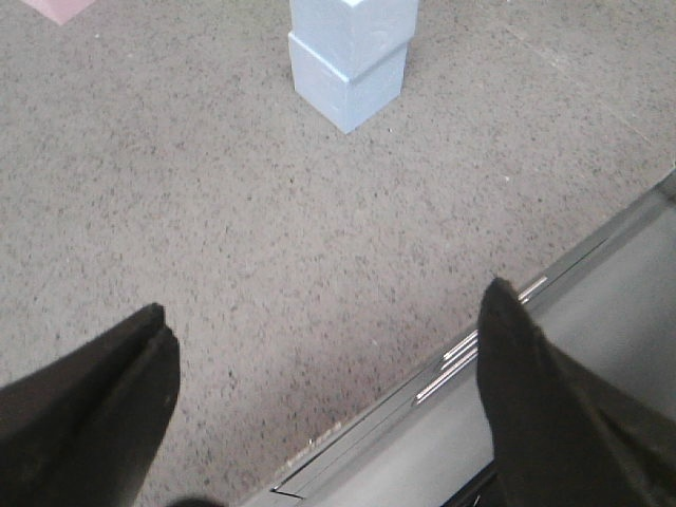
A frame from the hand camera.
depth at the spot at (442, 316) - 32.7 centimetres
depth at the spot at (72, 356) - 8.2 centimetres
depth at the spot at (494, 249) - 34.8 centimetres
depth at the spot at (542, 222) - 35.7 centimetres
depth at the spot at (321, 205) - 36.6 centimetres
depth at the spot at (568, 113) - 39.9 centimetres
